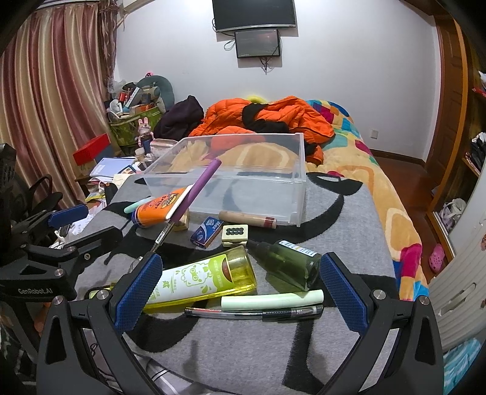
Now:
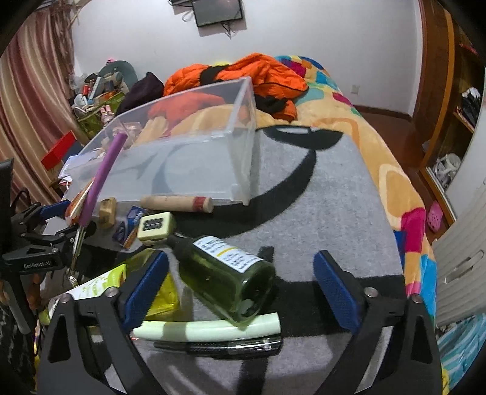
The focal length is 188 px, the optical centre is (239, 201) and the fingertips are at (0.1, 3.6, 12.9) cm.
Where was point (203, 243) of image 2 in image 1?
[284, 243]
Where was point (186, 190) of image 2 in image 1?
[254, 211]
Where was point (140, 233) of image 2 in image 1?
[223, 236]
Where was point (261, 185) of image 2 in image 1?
[307, 215]
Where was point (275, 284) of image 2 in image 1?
[318, 275]
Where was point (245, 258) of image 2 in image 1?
[310, 251]
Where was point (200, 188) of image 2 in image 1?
[265, 212]
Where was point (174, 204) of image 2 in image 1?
[250, 220]
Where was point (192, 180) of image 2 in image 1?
[258, 205]
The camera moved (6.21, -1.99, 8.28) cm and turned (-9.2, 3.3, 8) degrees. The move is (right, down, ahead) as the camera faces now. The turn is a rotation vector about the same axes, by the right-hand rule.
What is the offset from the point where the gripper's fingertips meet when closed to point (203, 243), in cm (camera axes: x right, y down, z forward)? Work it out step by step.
Same point in image 1: (284, 243)
Lens distortion: small
With the camera's turn undone = (284, 243) rotated by (9.2, -3.3, -8) degrees = (275, 206)
Disparity in x = 275 - 203 = 72 px
Pixels from centre = 275 - 239 = 36 px
Depth = (focal length · move right - pixels from centre · move ahead) / disparity = (188 · 6.21 - 36 · 8.28) / 72 = (1167.48 - 298.08) / 72 = 869.4 / 72 = 12.1 cm
Right of the camera = (x - centre x) · depth / focal length = (203 - 239) · 12.1 / 188 = -2.3 cm
Down from the camera = (y - centre y) · depth / focal length = (243 - 201) · 12.1 / 188 = 2.7 cm
From the fingertips = (right, down, depth) - fingertips = (-2.3, 2.7, 12.1) - (0.1, 3.6, 12.9) = (-2.4, -0.9, -0.8) cm
Between the fingers? maybe
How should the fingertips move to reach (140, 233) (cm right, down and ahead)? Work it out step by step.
Same point in image 1: (223, 236)
Lens distortion: too large to triangulate
Estimated depth ≈ 15.6 cm
Right of the camera ≈ -9.2 cm
Down from the camera ≈ 2.9 cm
From the fingertips = (right, down, depth) - fingertips = (-9.2, 2.9, 15.6) - (0.1, 3.6, 12.9) = (-9.3, -0.7, 2.7) cm
Between the fingers? no
